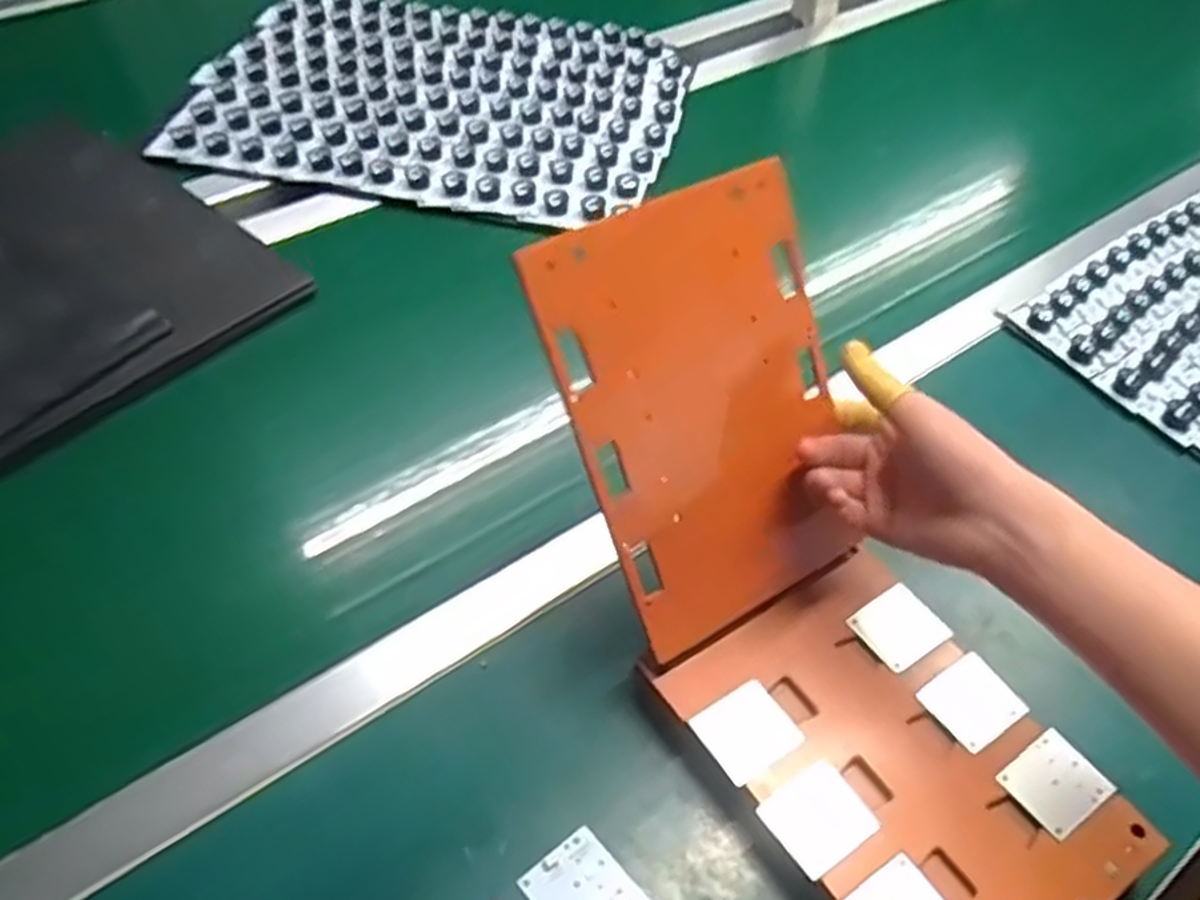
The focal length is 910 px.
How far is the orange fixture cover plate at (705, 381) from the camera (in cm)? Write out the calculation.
Endpoints: (630, 208), (767, 606)
Actual size ≈ 22.9 cm
Size in the image = √((767 - 630)² + (606 - 208)²) = 421 px
Depth = focal length · actual size / size in the image = 910 · 22.9 / 421 = 49.5 cm
